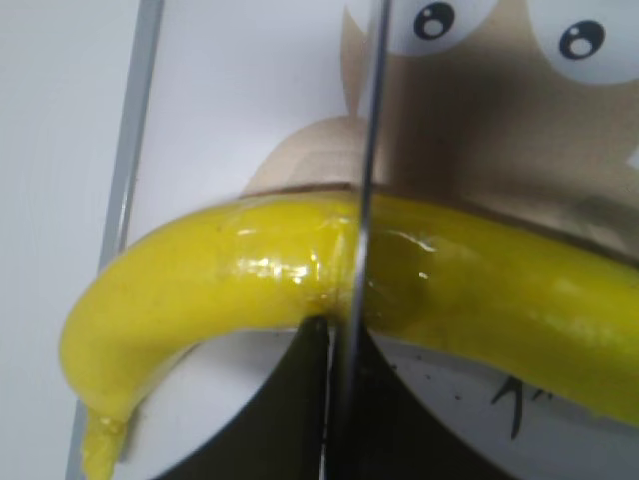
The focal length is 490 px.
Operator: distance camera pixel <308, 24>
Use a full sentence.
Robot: From where the picture was taken, pixel <308, 24> is about 13.0 cm away.
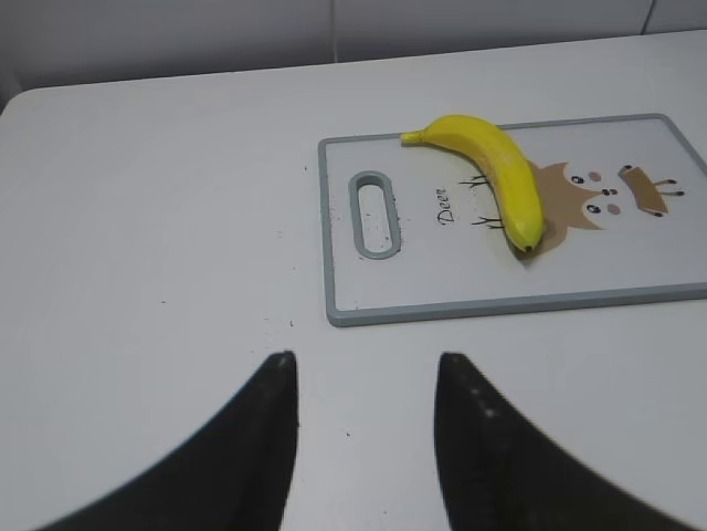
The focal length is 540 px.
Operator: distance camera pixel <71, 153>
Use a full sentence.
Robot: From where the picture was taken, pixel <71, 153> is about 55.3 cm away.
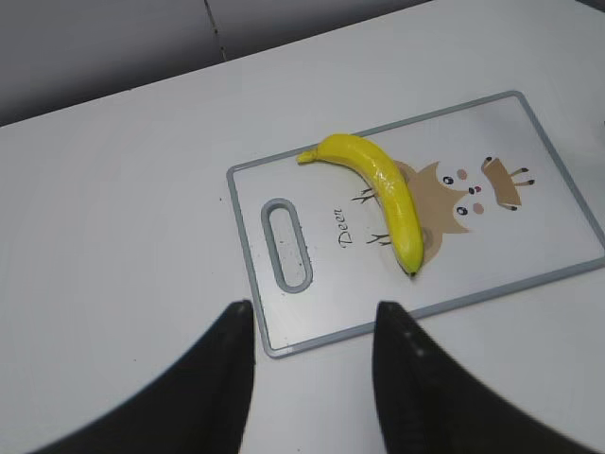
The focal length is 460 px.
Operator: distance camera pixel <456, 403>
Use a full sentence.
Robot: From where the picture was taken, pixel <456, 403> is about 7.4 cm away.
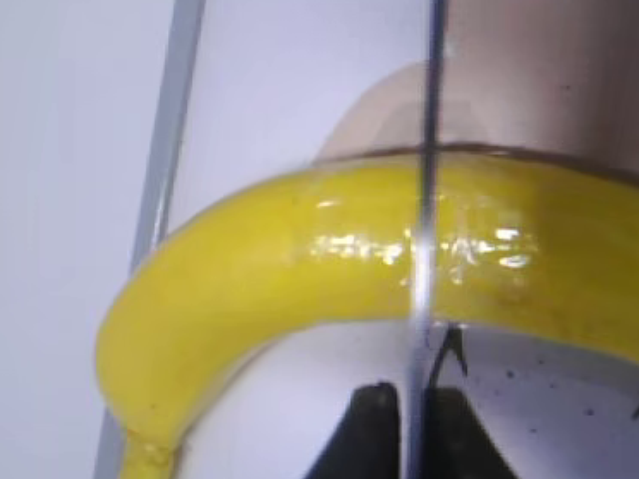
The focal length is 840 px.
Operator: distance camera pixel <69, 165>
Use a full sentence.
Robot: From where the picture was taken, pixel <69, 165> is about 22.2 cm away.
